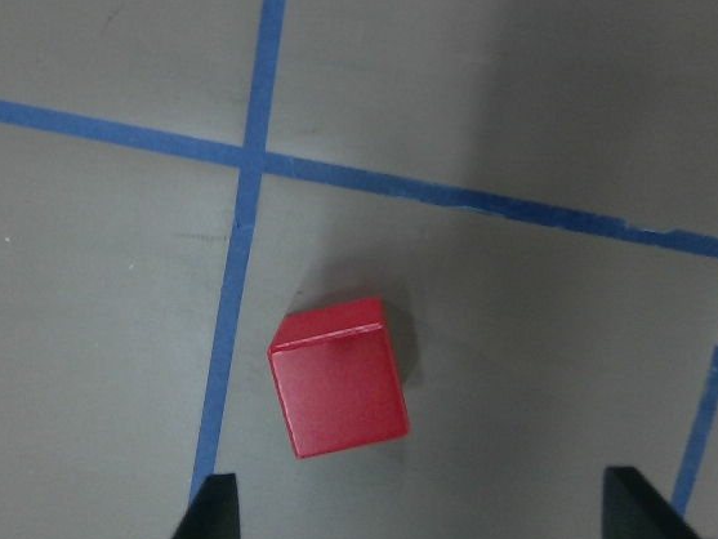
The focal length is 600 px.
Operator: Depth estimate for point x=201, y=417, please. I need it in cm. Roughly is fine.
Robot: The depth is 28 centimetres.
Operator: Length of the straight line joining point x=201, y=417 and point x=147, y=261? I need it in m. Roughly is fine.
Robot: The distance is about 0.08 metres.
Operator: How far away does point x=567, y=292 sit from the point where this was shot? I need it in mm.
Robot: It's 272 millimetres away.
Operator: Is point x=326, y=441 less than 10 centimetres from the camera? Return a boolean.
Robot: False
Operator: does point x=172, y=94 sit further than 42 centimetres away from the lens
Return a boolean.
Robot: False
